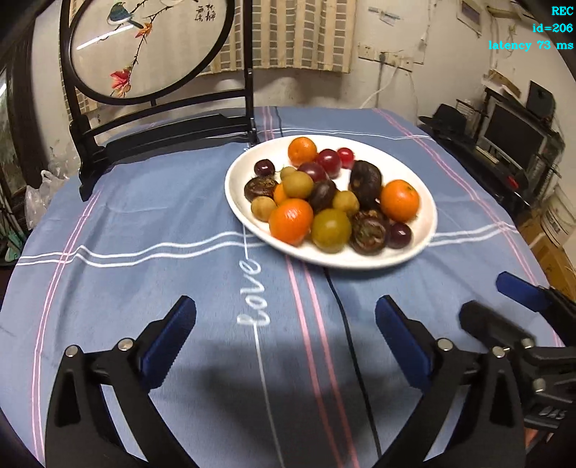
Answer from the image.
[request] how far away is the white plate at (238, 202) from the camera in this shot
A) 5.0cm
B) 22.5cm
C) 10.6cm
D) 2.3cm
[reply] B)
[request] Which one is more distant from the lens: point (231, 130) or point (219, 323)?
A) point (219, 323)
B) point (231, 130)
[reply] B)
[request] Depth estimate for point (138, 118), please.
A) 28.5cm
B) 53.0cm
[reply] A)
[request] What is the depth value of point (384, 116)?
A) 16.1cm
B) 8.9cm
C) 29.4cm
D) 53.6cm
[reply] D)
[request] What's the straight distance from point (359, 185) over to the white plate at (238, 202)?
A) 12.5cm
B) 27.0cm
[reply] A)
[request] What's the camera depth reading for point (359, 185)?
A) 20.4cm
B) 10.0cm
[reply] A)
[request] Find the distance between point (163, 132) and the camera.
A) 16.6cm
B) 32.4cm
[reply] B)
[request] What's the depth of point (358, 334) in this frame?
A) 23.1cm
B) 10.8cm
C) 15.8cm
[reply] C)
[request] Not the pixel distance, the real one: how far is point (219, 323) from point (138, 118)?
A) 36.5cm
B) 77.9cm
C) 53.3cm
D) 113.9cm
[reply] A)
